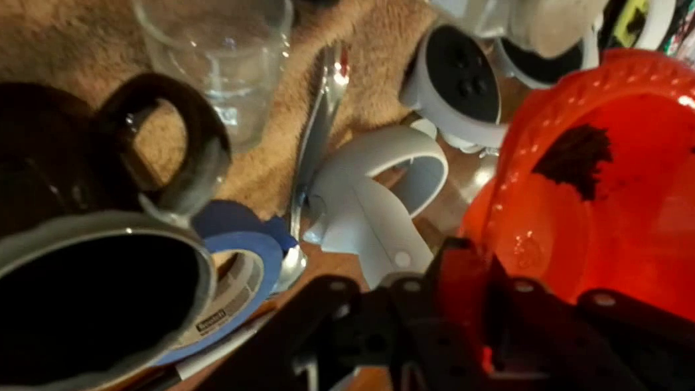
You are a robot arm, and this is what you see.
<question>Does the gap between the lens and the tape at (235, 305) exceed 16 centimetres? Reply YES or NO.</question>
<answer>YES</answer>
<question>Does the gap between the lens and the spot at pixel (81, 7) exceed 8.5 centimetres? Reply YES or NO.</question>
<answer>YES</answer>
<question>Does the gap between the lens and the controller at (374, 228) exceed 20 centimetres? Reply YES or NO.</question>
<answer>YES</answer>
